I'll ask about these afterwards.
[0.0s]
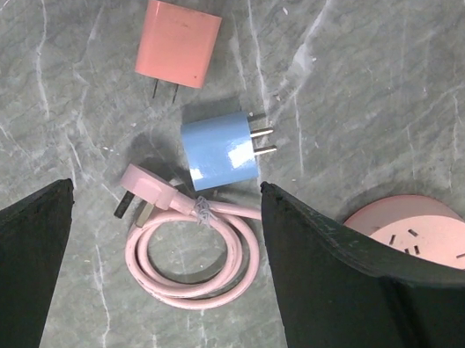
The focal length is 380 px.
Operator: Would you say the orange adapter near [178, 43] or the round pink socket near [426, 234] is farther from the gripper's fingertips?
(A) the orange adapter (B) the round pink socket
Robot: B
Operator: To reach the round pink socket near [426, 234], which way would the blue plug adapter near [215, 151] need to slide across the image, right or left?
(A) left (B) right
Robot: B
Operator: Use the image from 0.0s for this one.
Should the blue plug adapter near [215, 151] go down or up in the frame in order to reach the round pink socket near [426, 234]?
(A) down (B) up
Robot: A
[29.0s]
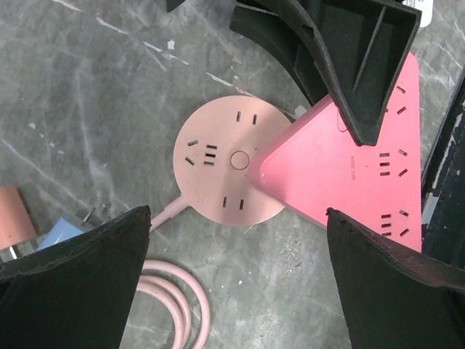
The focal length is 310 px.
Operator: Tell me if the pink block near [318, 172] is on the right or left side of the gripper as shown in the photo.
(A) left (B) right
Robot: B
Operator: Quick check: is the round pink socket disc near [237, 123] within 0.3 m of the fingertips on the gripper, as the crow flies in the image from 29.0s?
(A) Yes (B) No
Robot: A
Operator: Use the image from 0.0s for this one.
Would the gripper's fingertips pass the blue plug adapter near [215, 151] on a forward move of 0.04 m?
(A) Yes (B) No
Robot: B
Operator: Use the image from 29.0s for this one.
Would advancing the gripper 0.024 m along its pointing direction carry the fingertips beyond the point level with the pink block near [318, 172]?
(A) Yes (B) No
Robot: B
